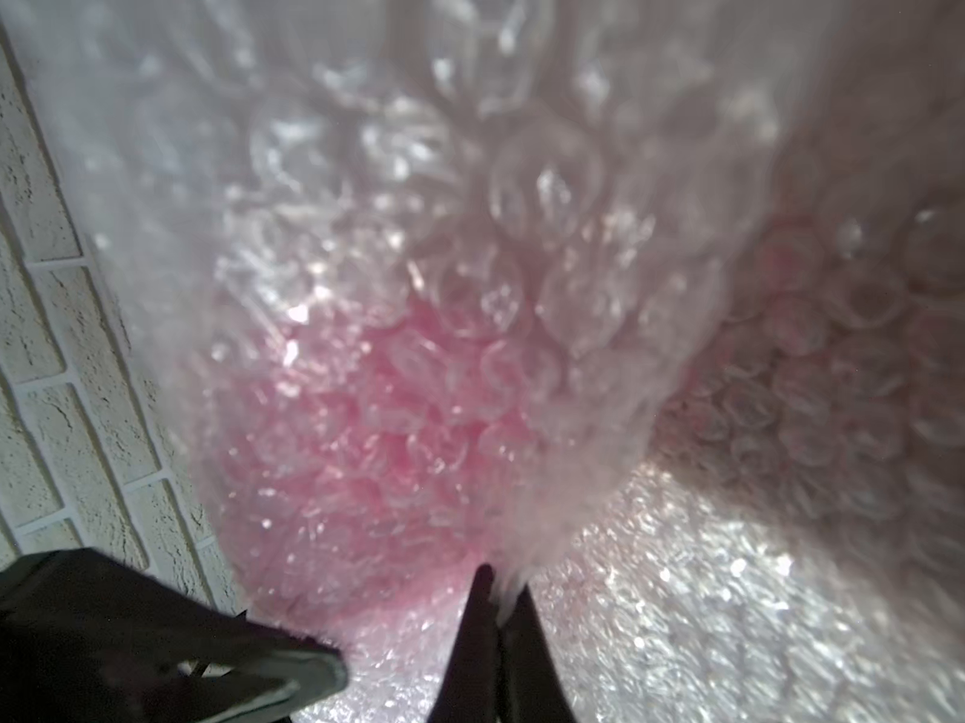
In which direction and by how much should the end effector translate sideways to align with the bubble wrap sheet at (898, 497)? Measure in mm. Number only. Positive means right.
+66
up or down in the cam view to aim at the bubble wrap sheet
up
